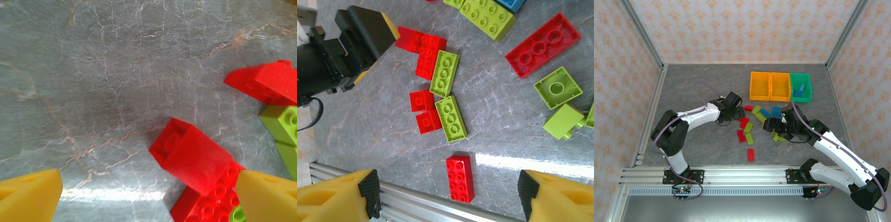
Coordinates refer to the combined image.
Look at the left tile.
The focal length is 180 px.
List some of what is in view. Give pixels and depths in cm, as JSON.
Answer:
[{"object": "tilted red brick", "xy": [192, 154], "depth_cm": 11.0}]

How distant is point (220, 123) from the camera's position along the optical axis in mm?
148

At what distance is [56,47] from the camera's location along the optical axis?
0.115 m

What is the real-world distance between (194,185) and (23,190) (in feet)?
0.292

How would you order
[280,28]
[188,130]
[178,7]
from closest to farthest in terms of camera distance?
[188,130], [178,7], [280,28]

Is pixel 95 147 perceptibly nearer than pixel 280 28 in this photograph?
Yes

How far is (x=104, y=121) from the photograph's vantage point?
0.417 feet

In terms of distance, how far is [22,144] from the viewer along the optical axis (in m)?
0.117

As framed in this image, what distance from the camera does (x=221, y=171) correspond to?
11.6 cm

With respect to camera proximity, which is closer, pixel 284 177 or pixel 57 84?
pixel 57 84

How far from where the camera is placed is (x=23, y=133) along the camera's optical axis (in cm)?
11.6

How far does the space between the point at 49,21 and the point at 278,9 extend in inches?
6.89

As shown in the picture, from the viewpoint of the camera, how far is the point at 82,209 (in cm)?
13.0

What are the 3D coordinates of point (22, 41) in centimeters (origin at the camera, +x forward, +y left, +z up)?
(11.1, 7.6, 4.3)

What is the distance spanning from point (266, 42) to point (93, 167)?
170 millimetres

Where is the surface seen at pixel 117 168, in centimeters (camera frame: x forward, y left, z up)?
(13.3, 2.1, -4.2)

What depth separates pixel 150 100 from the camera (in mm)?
133

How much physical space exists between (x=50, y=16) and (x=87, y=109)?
6.2 cm
